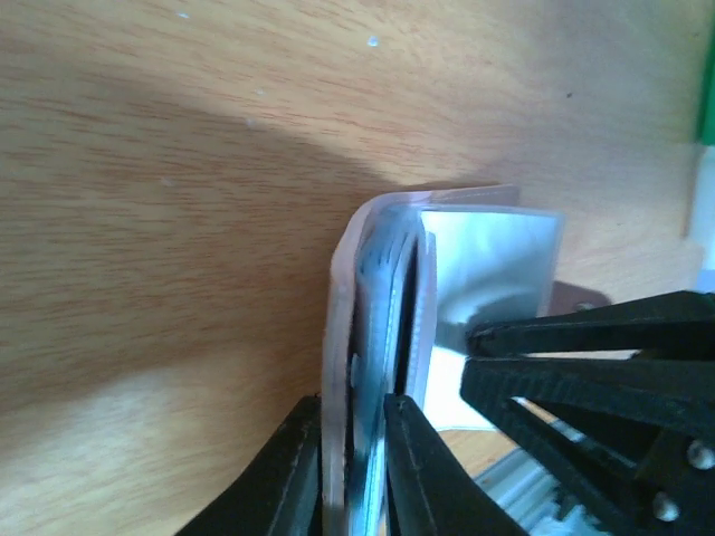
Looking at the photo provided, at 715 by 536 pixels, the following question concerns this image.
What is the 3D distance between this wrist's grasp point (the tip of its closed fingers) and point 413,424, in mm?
21

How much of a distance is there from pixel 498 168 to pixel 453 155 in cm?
3.2

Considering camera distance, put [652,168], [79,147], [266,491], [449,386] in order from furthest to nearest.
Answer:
[652,168] → [449,386] → [79,147] → [266,491]

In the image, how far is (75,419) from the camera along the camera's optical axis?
94 millimetres

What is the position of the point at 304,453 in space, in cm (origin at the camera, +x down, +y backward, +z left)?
(3.1, -7.1, 0.8)

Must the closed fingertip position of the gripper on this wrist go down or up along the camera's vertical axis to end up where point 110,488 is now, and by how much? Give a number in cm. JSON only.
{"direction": "down", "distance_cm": 2.0}

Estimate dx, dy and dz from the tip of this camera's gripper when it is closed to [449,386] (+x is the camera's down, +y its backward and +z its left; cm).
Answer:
(1.4, -7.7, -3.7)

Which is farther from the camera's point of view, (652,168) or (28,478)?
(652,168)

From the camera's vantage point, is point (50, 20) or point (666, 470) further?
point (666, 470)

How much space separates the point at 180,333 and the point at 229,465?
4.7 centimetres

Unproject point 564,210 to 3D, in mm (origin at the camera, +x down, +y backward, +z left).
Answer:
(-29, -234, -113)

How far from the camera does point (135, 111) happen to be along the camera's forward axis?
8.5 centimetres

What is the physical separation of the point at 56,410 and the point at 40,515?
0.025m

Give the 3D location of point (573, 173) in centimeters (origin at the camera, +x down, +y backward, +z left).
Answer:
(-4.8, -22.9, -11.6)

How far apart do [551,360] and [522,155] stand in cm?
9.5

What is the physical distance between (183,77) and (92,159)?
25mm

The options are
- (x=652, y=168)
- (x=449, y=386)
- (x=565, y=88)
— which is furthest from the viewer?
(x=652, y=168)

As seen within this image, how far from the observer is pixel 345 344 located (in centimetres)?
8.9

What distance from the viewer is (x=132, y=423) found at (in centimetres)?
10.3

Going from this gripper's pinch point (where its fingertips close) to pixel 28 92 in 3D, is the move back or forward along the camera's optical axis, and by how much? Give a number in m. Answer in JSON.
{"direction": "back", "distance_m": 0.022}

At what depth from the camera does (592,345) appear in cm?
14.9

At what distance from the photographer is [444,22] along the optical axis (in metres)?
0.135

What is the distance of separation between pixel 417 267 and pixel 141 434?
0.078 metres

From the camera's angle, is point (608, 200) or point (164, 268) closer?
point (164, 268)

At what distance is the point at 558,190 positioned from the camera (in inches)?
8.71

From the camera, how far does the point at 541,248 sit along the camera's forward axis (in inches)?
6.31

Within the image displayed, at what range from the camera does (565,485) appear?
0.439ft
